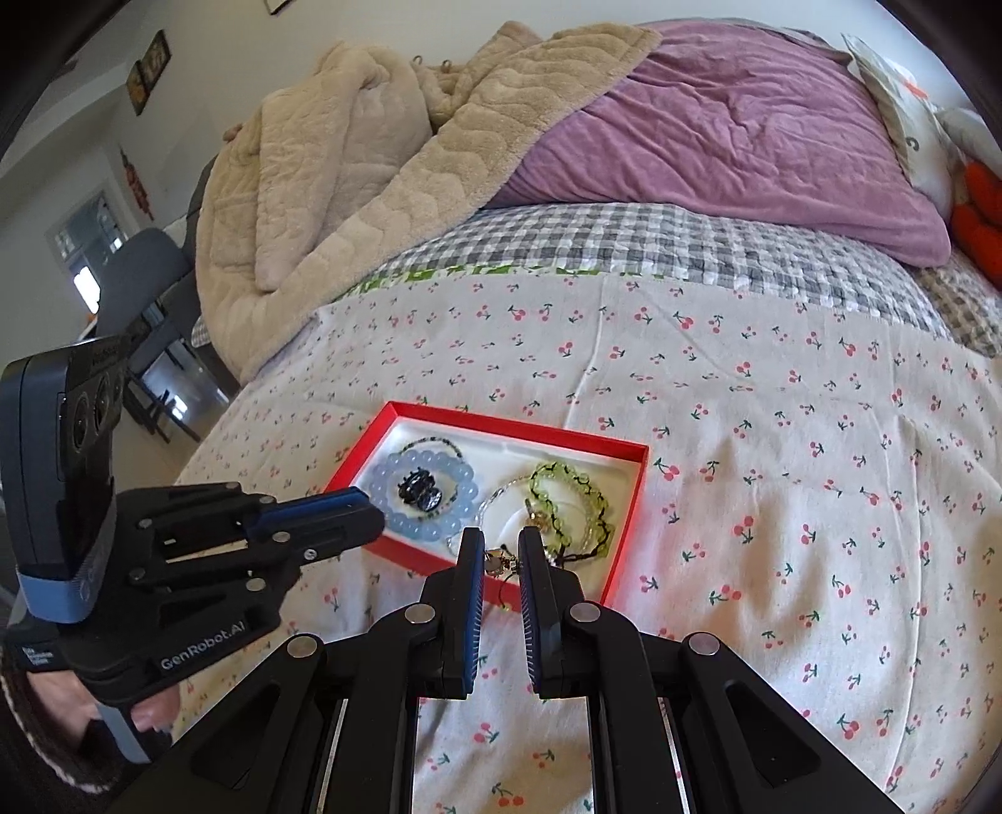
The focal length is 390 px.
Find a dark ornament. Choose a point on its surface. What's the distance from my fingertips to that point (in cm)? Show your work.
Where the fingertips would meet: at (505, 547), depth ≈ 12.9 cm
Dark ornament: at (420, 490), depth ≈ 21.9 cm
Ahead = object depth - fingertip depth = 21.9 - 12.9 = 9.0 cm
Right of the fingertips ≈ -4.9 cm
Down from the fingertips ≈ -0.8 cm
Straight-line distance = √(ahead² + right² + down²) = √(9.0² + (-4.9)² + (-0.8)²) = 10.3 cm
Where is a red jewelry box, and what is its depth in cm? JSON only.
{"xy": [620, 558], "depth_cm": 15.8}
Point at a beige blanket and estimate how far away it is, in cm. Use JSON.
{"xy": [375, 157], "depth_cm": 61.9}
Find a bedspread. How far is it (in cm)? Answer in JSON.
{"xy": [815, 501], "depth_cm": 18.0}
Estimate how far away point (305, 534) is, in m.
0.138
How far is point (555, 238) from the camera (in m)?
0.386
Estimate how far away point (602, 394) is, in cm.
27.7
